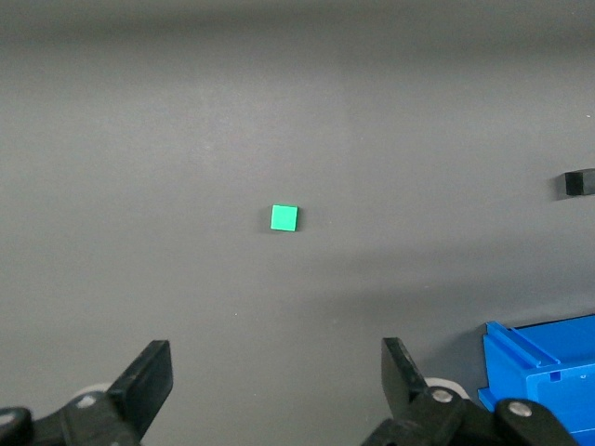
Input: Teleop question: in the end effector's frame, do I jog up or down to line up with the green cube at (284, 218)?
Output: up
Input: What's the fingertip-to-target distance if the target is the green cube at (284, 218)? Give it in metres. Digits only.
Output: 0.381
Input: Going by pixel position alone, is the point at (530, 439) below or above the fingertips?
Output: below
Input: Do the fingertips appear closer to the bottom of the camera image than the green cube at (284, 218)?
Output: yes
